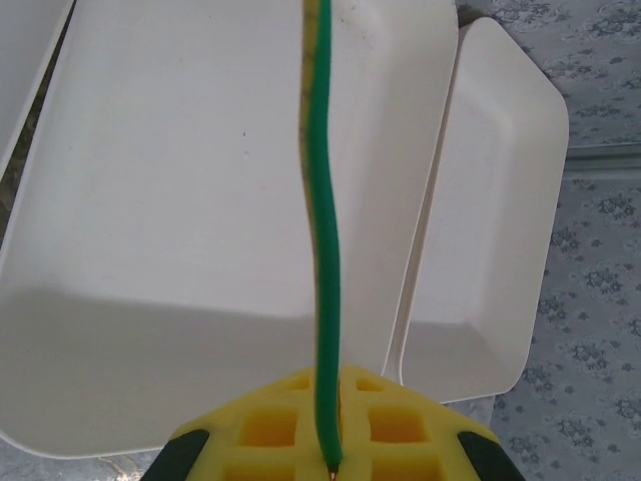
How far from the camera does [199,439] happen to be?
0.06m

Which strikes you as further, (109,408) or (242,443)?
(109,408)

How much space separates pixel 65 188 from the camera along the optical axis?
226 millimetres

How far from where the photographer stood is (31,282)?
220mm

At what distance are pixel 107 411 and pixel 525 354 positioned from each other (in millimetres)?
458

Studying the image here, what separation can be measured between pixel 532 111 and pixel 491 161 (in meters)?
0.08

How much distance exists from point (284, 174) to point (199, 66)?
0.328 ft

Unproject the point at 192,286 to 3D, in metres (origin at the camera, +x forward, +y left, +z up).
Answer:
(0.283, 0.096, -0.032)

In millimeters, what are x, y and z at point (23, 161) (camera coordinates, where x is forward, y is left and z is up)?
(203, 158, 41)

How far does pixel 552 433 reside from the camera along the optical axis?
609mm

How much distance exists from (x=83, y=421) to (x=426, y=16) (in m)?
0.38

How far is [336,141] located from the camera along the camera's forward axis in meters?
0.35

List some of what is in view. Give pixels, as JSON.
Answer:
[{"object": "green-yellow cable", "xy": [323, 230]}]

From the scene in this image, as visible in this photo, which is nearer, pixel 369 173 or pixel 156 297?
pixel 156 297

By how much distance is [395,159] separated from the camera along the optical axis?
1.136ft

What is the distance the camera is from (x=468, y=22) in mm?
372

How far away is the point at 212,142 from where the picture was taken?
0.28 meters

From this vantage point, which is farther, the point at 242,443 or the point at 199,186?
the point at 199,186
